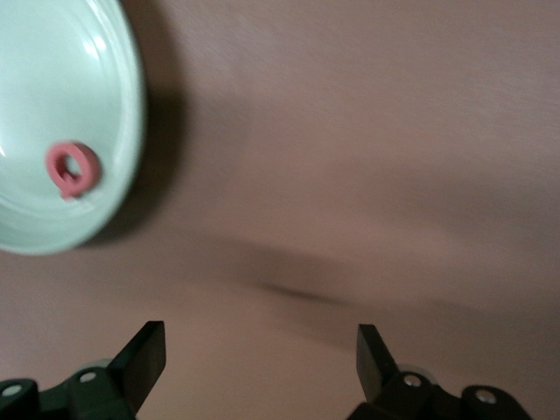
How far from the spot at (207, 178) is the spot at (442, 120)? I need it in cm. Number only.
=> 13.1
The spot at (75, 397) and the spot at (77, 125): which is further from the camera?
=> spot at (77, 125)
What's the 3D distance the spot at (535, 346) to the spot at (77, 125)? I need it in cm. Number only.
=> 29.7
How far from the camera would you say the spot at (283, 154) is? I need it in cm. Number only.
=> 18.8
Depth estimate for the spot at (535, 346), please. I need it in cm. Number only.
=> 18.9
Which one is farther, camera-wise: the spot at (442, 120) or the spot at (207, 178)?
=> spot at (207, 178)
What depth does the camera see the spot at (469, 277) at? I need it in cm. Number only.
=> 18.6
